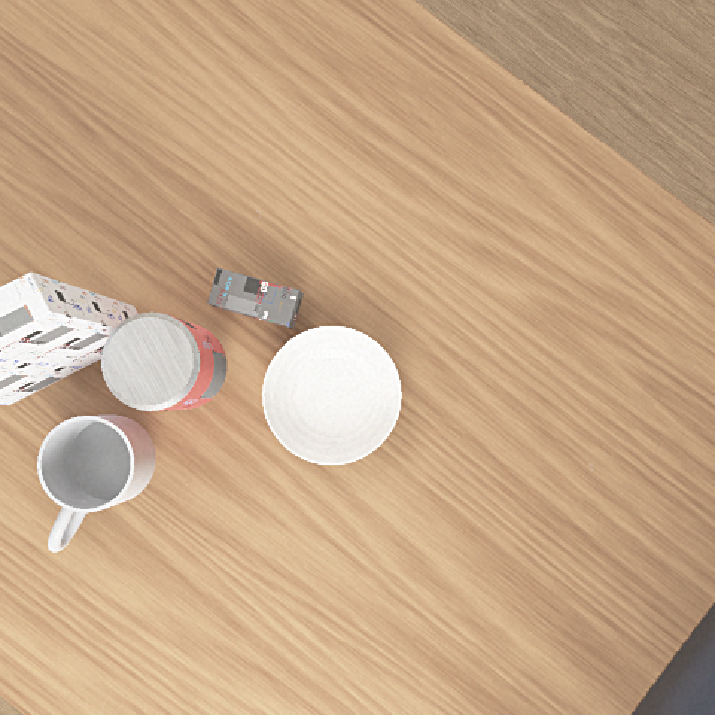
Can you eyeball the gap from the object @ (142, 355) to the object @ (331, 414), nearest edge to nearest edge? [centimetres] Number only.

4

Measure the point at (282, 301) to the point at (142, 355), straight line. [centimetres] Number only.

13

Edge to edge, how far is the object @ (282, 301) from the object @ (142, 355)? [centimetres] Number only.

2

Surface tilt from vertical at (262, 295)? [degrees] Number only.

90

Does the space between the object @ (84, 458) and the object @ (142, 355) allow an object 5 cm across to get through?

no

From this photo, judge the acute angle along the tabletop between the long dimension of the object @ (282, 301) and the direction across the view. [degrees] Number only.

16

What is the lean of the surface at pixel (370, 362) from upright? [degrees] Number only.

52

